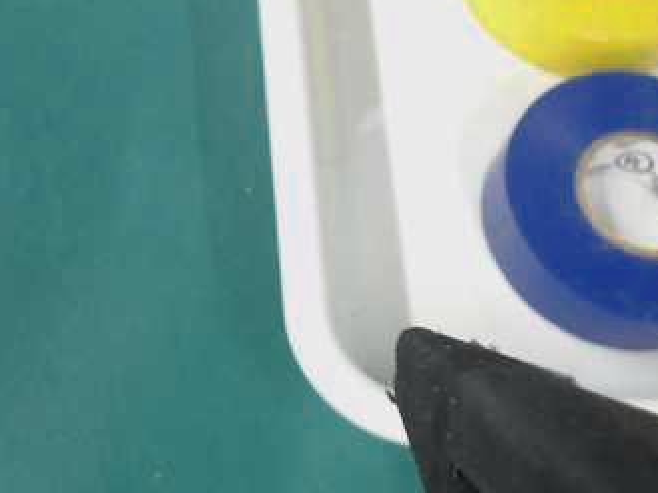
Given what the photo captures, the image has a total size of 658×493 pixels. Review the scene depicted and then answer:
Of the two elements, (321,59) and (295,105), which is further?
(321,59)

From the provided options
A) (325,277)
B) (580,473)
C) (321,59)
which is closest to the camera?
(580,473)

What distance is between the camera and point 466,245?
0.350 m

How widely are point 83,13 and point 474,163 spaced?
0.378 ft

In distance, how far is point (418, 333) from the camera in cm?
14.9

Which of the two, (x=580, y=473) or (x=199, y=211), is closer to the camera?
(x=580, y=473)

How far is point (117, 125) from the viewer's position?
0.345m

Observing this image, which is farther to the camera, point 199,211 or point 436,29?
point 436,29

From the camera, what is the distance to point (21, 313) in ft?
1.034

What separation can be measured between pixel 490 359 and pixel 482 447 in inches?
0.60

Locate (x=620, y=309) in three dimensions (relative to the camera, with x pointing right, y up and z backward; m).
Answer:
(0.071, -0.016, -0.328)

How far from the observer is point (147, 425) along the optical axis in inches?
12.15

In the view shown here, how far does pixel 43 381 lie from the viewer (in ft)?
1.011

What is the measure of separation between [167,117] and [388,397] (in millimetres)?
111

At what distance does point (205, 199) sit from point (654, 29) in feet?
0.439

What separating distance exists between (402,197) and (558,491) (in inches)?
9.89

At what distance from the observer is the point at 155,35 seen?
361 millimetres

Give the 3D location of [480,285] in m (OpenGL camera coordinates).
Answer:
(0.039, -0.010, -0.345)

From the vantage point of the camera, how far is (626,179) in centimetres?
35.4

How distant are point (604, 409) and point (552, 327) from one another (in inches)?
8.93

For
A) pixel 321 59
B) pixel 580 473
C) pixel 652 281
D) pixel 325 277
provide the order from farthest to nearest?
pixel 321 59 > pixel 652 281 > pixel 325 277 > pixel 580 473

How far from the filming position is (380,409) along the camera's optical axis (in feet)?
0.921

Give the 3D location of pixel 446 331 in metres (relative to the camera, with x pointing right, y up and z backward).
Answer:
(0.030, -0.022, -0.337)
